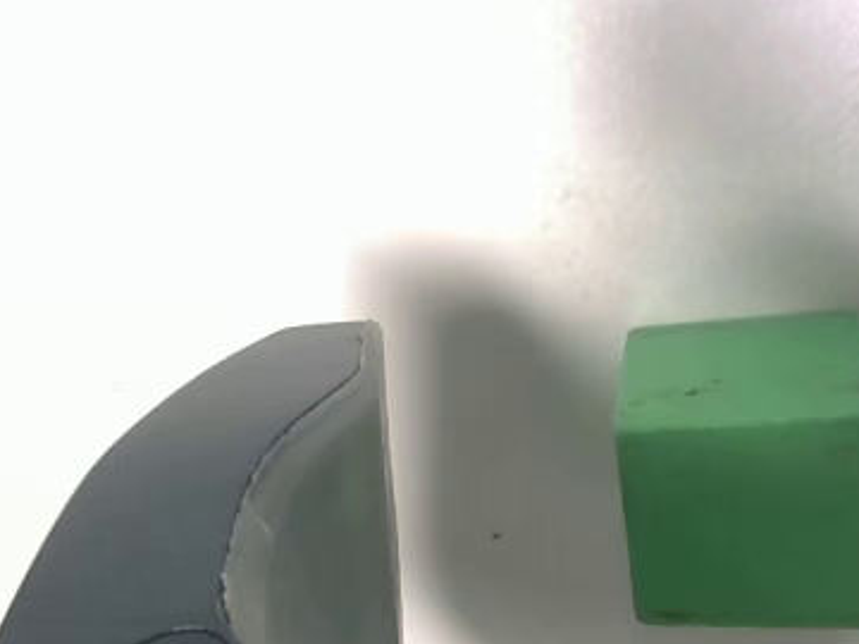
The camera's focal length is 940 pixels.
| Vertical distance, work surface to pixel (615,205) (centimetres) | 0 |
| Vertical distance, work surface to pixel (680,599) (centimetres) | 4 |
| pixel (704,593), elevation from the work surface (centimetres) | 4 |
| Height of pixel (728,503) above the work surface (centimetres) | 4 |
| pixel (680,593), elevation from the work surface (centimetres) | 4 |
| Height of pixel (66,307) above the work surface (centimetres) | 0 |
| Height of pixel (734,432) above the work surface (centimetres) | 4 |
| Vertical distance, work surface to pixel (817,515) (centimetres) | 4 |
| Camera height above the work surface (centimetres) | 17 |
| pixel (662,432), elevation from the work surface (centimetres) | 4 |
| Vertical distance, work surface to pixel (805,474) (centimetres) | 4 |
